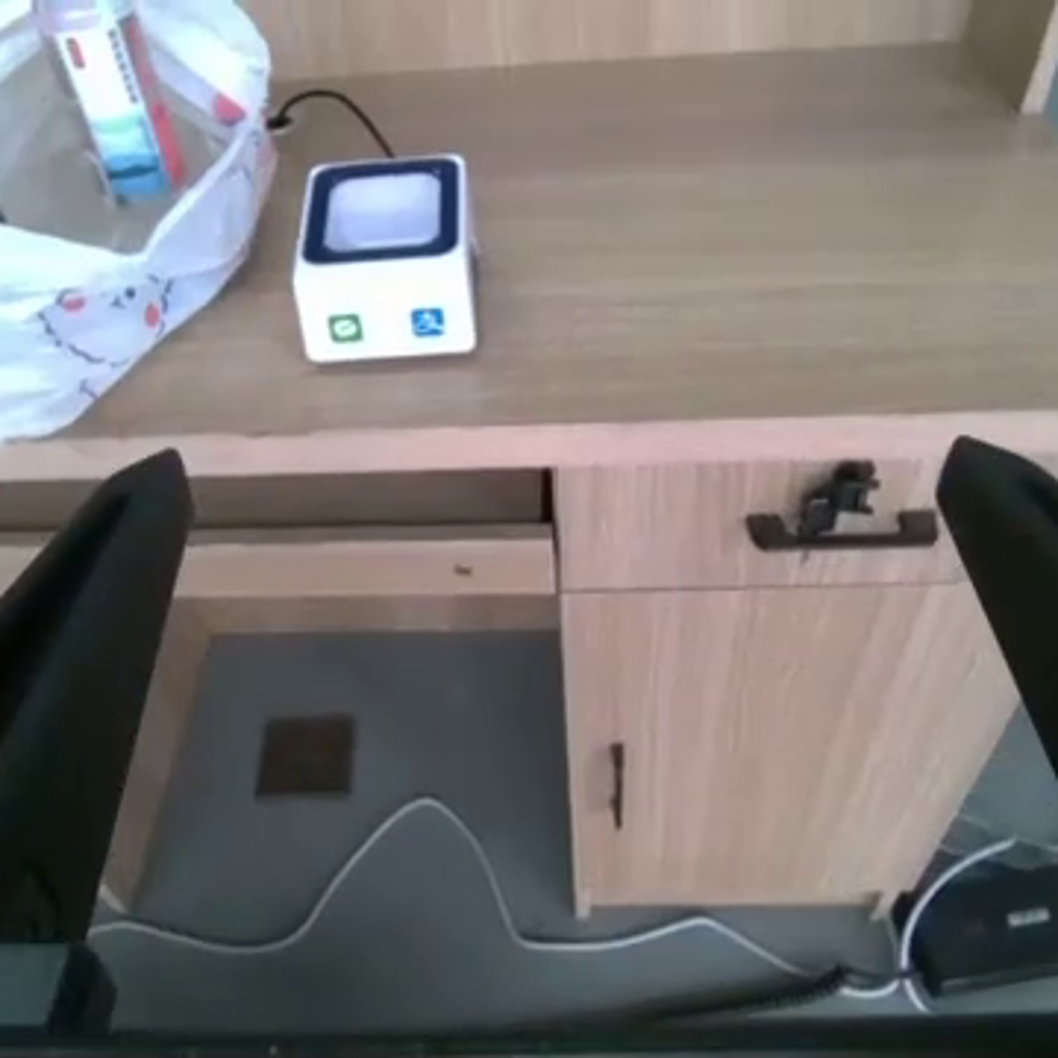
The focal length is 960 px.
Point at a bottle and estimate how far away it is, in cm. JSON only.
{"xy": [130, 145], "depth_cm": 58.4}
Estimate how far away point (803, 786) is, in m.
0.787
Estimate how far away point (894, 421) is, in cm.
46.9
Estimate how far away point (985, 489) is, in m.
0.114
